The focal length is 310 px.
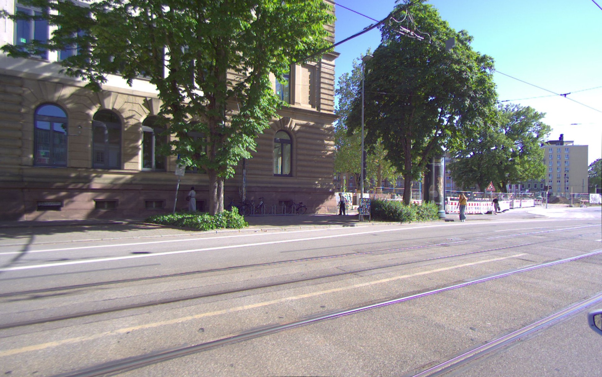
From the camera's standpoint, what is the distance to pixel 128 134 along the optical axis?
16241 mm

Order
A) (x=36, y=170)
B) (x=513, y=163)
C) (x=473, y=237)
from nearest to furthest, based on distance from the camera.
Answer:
(x=473, y=237), (x=36, y=170), (x=513, y=163)

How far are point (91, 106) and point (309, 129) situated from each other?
41.9 ft

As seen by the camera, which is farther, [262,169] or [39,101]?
[262,169]

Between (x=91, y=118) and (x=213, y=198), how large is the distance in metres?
8.44

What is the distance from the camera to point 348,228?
42.7ft

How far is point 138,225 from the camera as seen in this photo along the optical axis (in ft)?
41.1

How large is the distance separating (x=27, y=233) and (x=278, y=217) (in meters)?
9.99

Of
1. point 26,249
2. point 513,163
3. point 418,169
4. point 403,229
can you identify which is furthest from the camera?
point 513,163

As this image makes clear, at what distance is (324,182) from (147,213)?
12.2 metres

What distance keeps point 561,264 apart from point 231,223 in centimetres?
1043

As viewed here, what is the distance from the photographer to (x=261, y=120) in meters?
15.4

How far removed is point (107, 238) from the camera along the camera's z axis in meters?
9.64

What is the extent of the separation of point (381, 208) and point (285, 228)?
7805 millimetres

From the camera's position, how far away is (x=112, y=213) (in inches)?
617

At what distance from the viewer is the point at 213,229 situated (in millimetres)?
11845

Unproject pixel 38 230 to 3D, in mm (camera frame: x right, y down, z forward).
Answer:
(-9166, 1321, 10681)

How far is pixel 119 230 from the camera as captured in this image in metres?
11.0

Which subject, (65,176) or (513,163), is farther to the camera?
(513,163)

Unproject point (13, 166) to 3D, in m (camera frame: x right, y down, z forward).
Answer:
(-12.97, -1.04, 13.79)

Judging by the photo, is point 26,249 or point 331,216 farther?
point 331,216

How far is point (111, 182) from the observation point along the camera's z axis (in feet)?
51.3

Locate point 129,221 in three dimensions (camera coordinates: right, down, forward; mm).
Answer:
(-7781, 1331, 13839)
